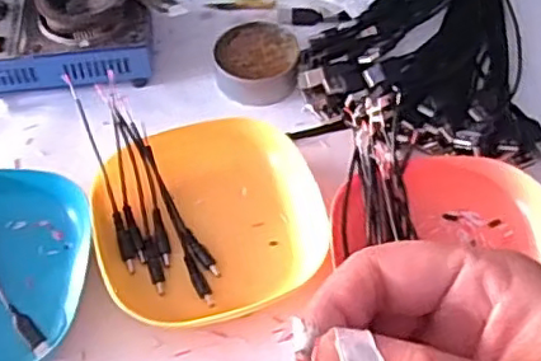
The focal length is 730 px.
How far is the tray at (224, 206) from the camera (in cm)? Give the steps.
Edges: (90, 221), (330, 222)
Physical size: about 15.4 cm
Size in pixels = sqrt((330 - 90)^2 + (222 - 221)^2) = 240 px
Distance = focal length * physical size / size in pixels = 730 * 15.4 / 240 = 46.8 cm
